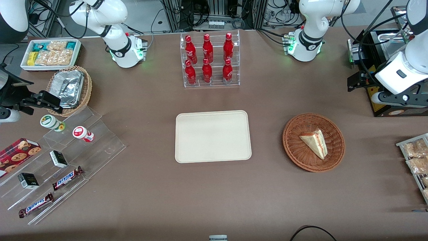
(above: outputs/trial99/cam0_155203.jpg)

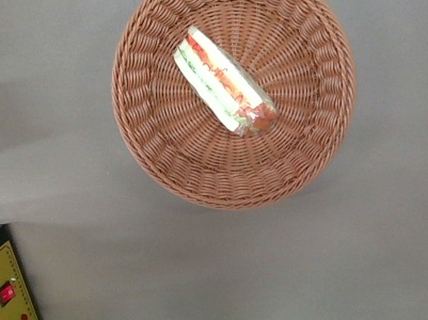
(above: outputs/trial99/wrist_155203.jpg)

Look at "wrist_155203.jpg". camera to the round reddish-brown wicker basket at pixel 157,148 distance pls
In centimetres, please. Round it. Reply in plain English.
The round reddish-brown wicker basket at pixel 157,148 sits 55 centimetres from the camera.
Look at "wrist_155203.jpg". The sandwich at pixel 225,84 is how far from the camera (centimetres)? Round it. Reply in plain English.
Relative to the camera, the sandwich at pixel 225,84 sits at a depth of 45 centimetres.
